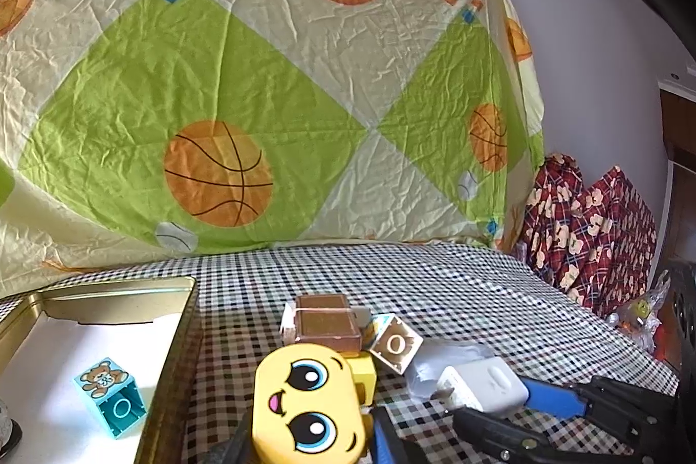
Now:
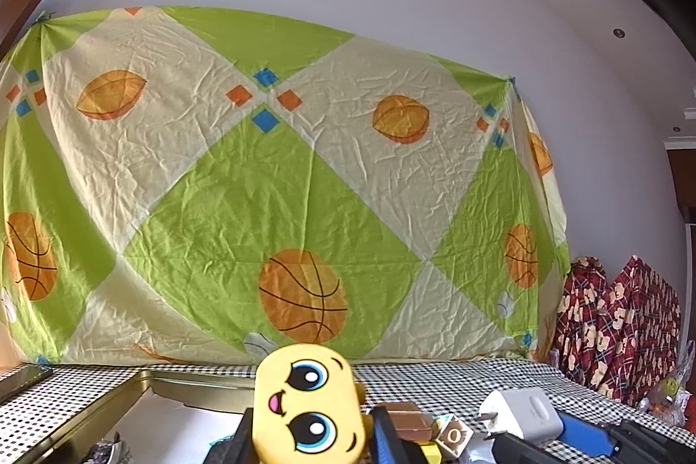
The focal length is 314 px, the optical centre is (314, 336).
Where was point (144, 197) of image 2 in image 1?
[33, 102]
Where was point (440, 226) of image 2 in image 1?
[390, 92]
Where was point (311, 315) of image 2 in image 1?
[229, 193]
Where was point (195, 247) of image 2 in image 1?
[89, 139]
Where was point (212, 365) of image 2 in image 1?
[125, 266]
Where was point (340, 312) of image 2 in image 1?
[264, 187]
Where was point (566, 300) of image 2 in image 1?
[537, 194]
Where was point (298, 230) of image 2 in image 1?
[208, 99]
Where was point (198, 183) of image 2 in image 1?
[90, 70]
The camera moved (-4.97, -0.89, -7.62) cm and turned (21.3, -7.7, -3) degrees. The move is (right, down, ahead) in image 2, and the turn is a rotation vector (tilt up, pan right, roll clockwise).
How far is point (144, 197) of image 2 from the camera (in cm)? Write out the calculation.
In image 1: (33, 102)
Lens distortion: too large to triangulate
Depth ~ 40.9 cm
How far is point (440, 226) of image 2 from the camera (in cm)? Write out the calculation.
In image 1: (390, 92)
Lens distortion: too large to triangulate
Depth ~ 55.8 cm
